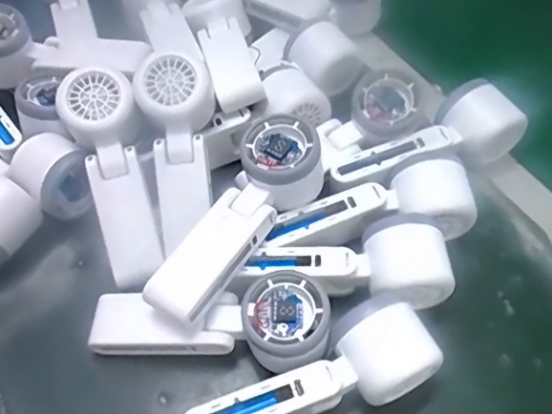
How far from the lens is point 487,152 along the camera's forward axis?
459mm

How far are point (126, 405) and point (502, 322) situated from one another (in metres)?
0.273

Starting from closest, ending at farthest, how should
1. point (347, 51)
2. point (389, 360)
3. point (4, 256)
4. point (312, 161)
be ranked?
point (389, 360) → point (312, 161) → point (4, 256) → point (347, 51)

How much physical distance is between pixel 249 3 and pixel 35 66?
0.208 meters

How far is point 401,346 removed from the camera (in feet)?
1.144

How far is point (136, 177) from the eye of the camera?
0.423 m

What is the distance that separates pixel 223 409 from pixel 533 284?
0.803 ft

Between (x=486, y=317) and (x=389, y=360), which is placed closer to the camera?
(x=389, y=360)

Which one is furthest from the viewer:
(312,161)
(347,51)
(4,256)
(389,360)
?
(347,51)

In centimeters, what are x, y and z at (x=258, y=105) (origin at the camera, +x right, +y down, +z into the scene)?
(-1.5, -8.5, 46.7)

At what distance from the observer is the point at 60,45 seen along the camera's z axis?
0.494m

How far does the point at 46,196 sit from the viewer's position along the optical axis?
0.433m

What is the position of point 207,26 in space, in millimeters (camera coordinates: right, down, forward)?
(-62, -164, 506)

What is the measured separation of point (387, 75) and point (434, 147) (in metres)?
0.070

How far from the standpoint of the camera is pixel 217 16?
0.505 metres

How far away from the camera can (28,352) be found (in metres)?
0.393

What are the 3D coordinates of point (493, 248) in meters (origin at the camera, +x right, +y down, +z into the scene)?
(0.169, 0.032, 0.435)

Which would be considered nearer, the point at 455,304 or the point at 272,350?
the point at 272,350

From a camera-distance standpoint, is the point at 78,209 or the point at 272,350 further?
the point at 78,209

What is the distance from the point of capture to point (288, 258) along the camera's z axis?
0.399 m

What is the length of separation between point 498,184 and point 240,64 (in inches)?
9.58

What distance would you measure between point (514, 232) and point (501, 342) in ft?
0.296

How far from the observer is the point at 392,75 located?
46.4cm
